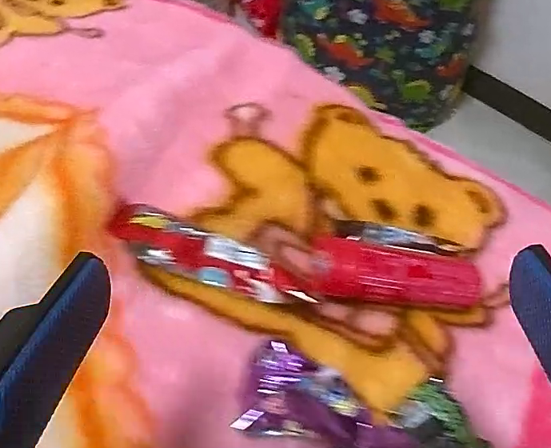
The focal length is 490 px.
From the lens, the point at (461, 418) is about twenty centimetres away.
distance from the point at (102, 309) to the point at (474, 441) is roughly seventeen centimetres
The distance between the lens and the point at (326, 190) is twenty-nine centimetres.
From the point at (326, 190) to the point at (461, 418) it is fifteen centimetres.
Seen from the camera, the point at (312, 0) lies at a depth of one hundred seven centimetres.
